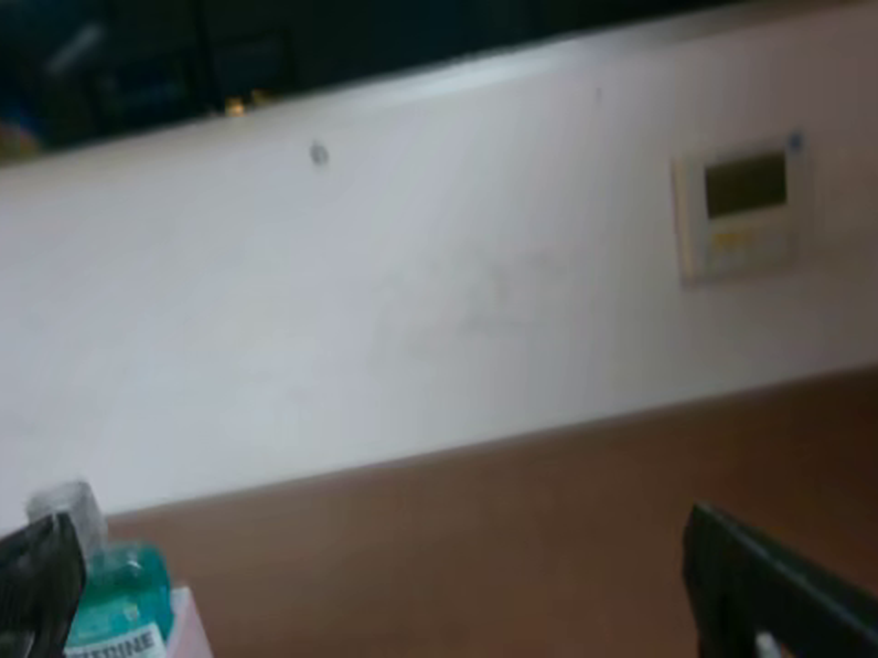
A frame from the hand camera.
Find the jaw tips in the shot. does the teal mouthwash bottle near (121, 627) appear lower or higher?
Lower.
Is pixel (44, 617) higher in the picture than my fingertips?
No.
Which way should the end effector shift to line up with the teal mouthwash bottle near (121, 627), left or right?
Left.
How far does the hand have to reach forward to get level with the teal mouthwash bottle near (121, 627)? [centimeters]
14.4 cm.
